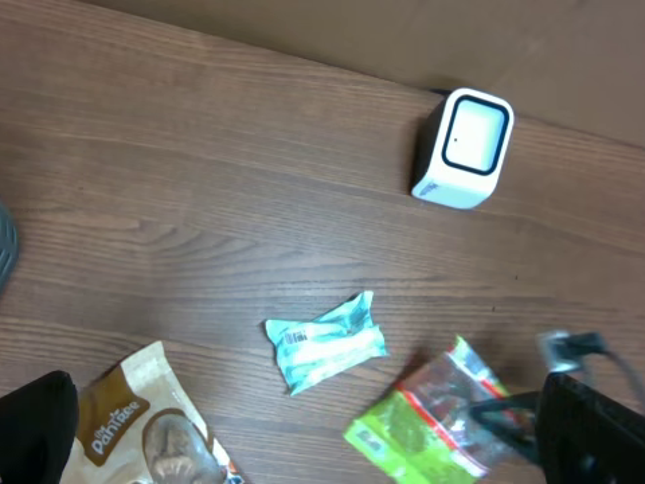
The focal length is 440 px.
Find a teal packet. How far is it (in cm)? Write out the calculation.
Position in the image: (327, 344)
Opposite edges: (276, 358), (378, 328)
Span in the image = √((378 - 276)² + (358 - 328)²) = 106 px
Actual span ≈ 12.3 cm
Distance from the camera = focal length · actual span / span in the image = 440 · 12.3 / 106 = 51.1 cm
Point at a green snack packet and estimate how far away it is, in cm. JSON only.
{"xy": [415, 434], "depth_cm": 48.8}
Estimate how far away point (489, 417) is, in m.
0.45
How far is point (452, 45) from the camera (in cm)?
52.3
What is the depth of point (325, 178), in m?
0.54
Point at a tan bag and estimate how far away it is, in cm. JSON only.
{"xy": [144, 442], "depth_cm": 40.3}
